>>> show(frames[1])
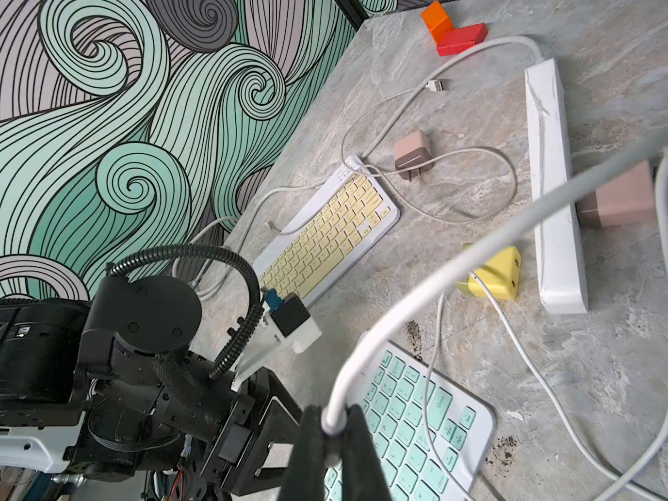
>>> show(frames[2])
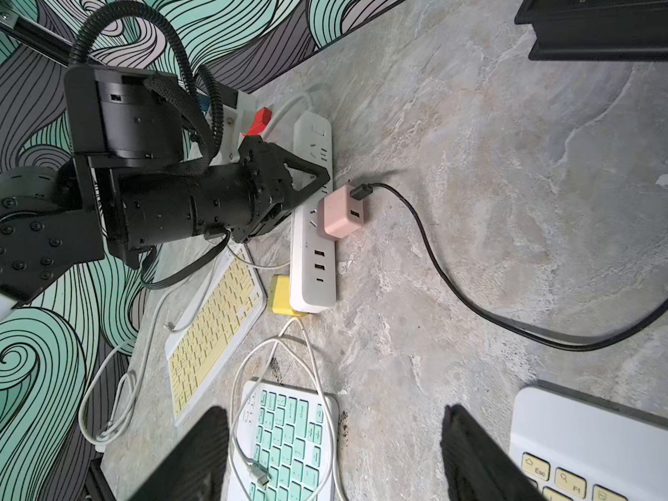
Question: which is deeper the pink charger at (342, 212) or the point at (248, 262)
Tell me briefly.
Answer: That's the point at (248, 262).

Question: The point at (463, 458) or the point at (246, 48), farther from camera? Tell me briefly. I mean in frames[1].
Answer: The point at (246, 48).

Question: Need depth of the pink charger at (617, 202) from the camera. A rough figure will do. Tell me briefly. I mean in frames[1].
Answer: I'd say 24 cm.

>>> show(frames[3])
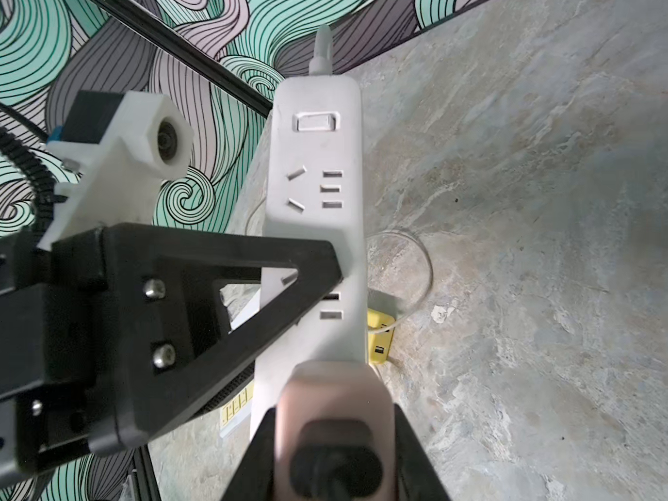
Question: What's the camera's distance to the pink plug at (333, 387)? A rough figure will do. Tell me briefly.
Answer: I'd estimate 8 cm.

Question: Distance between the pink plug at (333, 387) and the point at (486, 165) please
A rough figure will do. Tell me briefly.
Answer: 25 cm or so.

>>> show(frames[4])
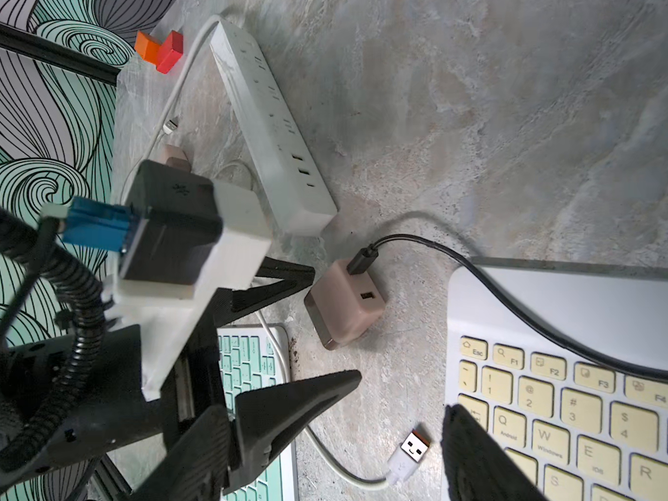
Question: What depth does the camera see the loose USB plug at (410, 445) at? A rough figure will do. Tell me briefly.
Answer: Approximately 21 cm.

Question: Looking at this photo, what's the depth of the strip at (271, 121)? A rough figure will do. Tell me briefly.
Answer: Around 26 cm.

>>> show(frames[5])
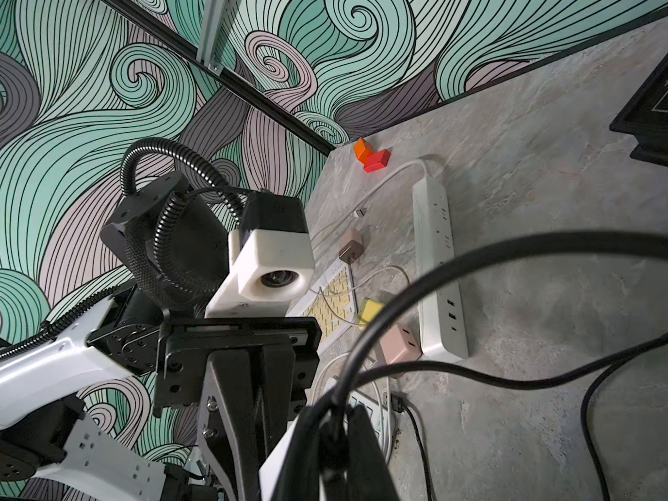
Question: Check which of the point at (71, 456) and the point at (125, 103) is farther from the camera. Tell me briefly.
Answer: The point at (125, 103) lies farther out.

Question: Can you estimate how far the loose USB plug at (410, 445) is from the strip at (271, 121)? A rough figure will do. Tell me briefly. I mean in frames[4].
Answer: I'd say 23 cm.

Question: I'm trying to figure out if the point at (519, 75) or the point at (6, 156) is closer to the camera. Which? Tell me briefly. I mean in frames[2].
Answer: I'd say the point at (519, 75).

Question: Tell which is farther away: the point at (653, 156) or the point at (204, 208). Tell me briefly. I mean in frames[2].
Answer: It's the point at (204, 208).

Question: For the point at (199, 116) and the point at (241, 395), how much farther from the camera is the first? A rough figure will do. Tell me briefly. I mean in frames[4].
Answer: It's 22 cm farther away.

